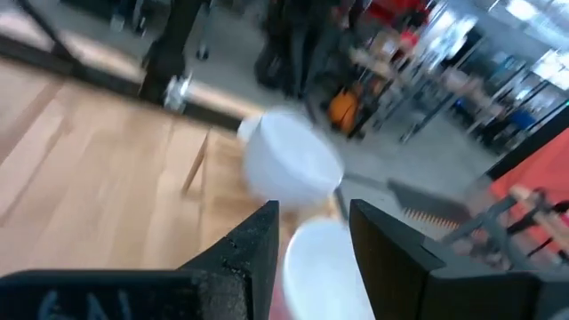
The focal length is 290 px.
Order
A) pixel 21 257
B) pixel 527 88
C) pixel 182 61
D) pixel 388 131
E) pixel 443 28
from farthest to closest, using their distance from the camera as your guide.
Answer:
pixel 527 88
pixel 388 131
pixel 443 28
pixel 182 61
pixel 21 257

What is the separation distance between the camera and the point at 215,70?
281.2 centimetres

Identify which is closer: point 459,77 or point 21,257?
point 21,257

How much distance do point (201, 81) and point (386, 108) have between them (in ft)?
8.59

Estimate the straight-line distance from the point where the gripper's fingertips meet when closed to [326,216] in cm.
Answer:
41.5

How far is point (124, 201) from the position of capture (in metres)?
0.52

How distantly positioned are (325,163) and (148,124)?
0.46 m

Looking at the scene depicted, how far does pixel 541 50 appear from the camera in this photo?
14.471 feet

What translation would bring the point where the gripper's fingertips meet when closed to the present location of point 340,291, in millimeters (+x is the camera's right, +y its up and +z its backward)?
(55, -138, -238)

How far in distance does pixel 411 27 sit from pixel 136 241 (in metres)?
4.83

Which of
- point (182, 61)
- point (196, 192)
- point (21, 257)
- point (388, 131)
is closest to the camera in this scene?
point (21, 257)

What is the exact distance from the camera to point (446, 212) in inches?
124.52

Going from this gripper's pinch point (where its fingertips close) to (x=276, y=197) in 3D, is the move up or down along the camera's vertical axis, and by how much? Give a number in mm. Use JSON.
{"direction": "down", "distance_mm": 32}

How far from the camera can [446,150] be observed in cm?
478.7

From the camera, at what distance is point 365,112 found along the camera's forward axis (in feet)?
9.81

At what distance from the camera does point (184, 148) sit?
0.69 m

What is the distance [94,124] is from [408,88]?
3.58 m

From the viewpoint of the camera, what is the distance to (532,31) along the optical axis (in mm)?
4392

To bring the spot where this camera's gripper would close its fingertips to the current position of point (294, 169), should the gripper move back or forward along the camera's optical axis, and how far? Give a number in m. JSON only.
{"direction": "forward", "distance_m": 0.260}

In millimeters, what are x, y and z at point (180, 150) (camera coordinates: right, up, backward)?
(-248, 26, -675)

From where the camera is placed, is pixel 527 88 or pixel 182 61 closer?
pixel 182 61

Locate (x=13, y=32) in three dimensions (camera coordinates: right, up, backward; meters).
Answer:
(-0.618, 0.294, -0.649)

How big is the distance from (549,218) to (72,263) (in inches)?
106.52

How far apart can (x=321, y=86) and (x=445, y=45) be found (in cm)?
146.8

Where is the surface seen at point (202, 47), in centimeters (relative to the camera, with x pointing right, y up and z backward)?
(-82.5, 112.6, -281.8)

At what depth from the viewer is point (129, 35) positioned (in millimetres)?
2504
